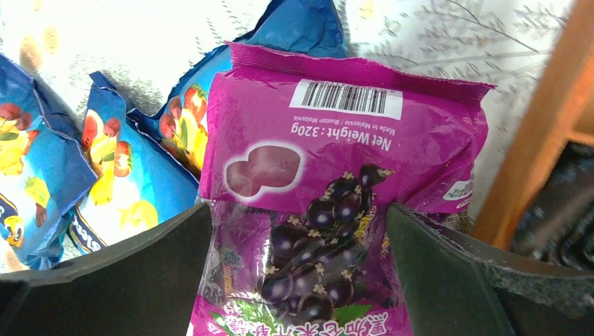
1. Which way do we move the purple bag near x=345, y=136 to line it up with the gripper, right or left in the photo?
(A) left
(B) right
A
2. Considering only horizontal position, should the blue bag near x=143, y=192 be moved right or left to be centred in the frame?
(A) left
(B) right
B
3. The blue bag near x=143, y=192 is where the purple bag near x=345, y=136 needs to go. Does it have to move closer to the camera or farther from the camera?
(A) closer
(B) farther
B
